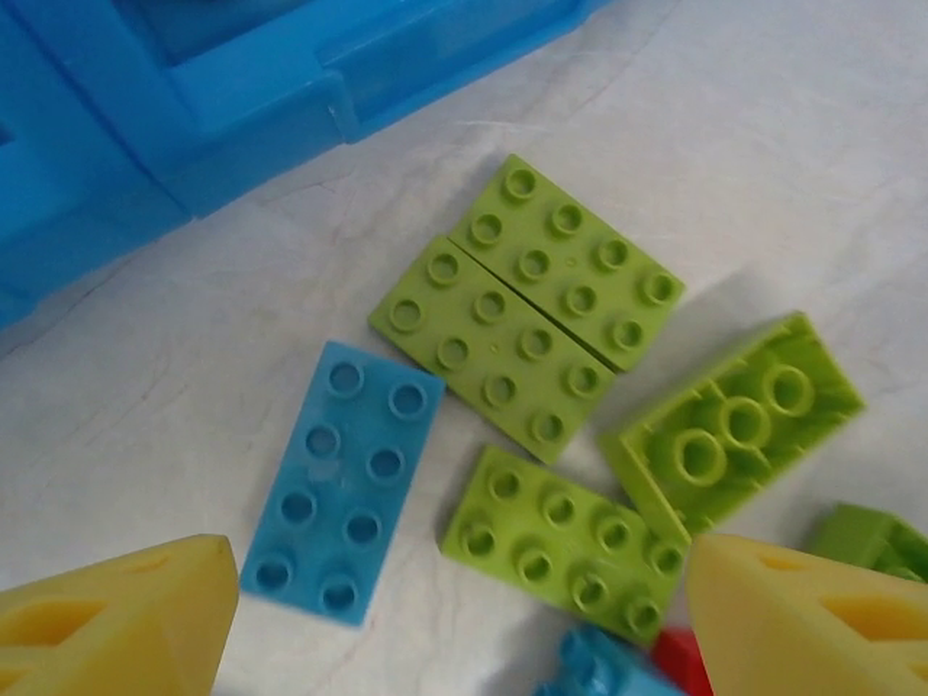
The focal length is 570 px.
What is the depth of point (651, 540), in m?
0.154
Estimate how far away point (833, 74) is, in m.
0.185
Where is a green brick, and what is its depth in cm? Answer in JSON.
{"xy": [540, 532], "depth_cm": 15.2}
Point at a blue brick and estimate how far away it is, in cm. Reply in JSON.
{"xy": [326, 525], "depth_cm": 13.6}
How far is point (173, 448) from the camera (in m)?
0.151
